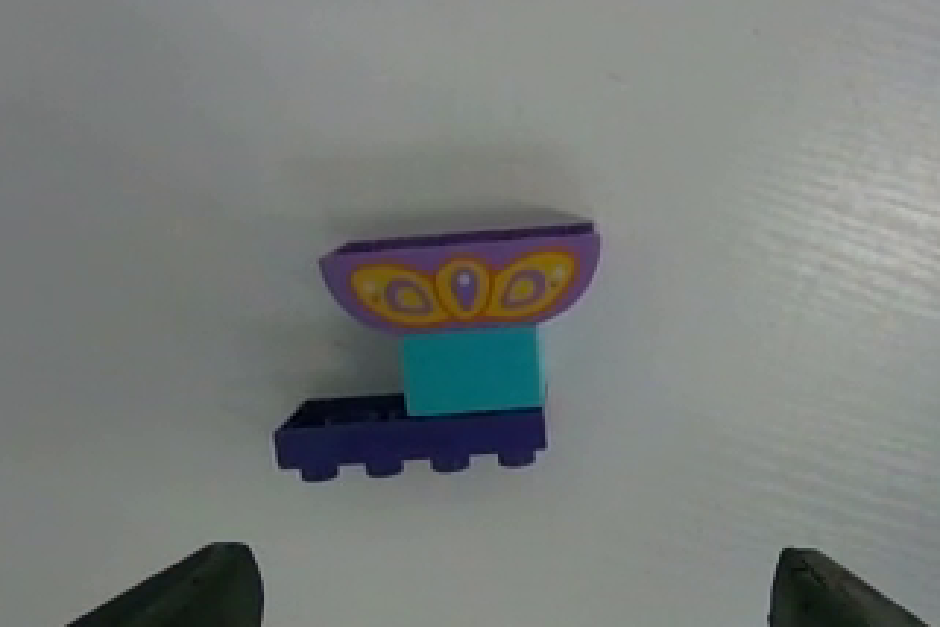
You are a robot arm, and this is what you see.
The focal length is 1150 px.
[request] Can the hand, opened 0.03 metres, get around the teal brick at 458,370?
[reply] Yes.
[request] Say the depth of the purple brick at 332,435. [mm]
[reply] Roughly 266 millimetres from the viewpoint.
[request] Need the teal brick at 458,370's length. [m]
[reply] It's 0.031 metres long.
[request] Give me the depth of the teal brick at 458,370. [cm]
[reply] Roughly 26.2 centimetres.
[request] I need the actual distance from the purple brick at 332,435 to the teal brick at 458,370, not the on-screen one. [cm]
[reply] Just about 3.3 centimetres.
